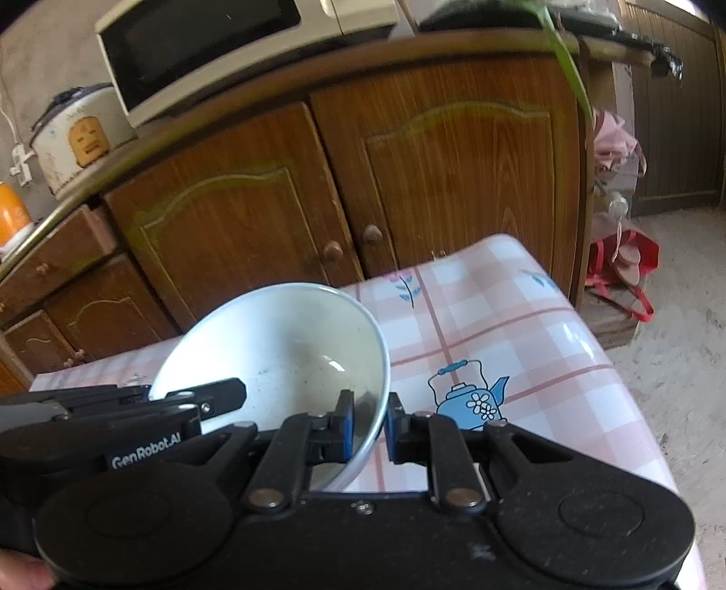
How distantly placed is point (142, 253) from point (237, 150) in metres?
0.254

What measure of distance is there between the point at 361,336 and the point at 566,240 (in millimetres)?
494

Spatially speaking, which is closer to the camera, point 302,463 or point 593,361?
point 302,463

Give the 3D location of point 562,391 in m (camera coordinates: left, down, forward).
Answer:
(-0.137, 0.051, 0.201)

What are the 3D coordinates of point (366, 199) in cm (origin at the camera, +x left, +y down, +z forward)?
(-0.4, -16.2, 44.2)

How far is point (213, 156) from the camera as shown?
0.389 metres

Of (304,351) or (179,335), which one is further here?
(179,335)

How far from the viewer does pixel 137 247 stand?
1.536 ft

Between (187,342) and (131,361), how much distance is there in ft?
1.064

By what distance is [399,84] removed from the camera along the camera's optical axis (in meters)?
0.338

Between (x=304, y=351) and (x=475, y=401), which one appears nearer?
(x=304, y=351)

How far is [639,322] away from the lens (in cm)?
68.9

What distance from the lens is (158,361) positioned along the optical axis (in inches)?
14.45

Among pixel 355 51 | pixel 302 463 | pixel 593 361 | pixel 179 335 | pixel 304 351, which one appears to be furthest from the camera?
pixel 179 335

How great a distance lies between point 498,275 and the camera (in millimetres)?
307

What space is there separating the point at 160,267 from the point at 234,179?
215 mm

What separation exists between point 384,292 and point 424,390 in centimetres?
13.2

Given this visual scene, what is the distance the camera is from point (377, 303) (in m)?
0.336

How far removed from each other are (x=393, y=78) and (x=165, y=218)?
384 millimetres

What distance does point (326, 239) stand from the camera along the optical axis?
0.478 meters

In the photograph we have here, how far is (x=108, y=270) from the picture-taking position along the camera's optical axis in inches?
19.72

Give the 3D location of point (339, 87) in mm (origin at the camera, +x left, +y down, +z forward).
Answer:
(30, -282, 341)

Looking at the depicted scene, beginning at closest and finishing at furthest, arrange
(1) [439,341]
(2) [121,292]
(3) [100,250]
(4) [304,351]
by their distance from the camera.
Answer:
(4) [304,351] → (1) [439,341] → (3) [100,250] → (2) [121,292]
